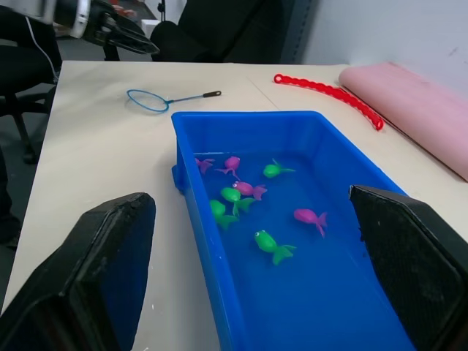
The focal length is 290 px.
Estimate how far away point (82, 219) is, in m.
0.07
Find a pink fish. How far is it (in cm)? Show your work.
Location: (304, 215)
Edges: (296, 218), (326, 225)
Apparent span = sqrt((326 - 296)^2 + (225 - 218)^2) = 31 px
Physical span ≈ 3.4 cm
Depth = focal length * physical span / apparent span = 290 * 3.4 / 31 = 31.8 cm
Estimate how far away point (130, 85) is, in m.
0.56
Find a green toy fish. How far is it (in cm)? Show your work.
Location: (231, 195)
Edges: (221, 195), (248, 209)
Apparent span = sqrt((248 - 221)^2 + (209 - 195)^2) = 30 px
Physical span ≈ 3.3 cm
Depth = focal length * physical span / apparent span = 290 * 3.3 / 30 = 31.9 cm
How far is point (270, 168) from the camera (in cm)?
36.6
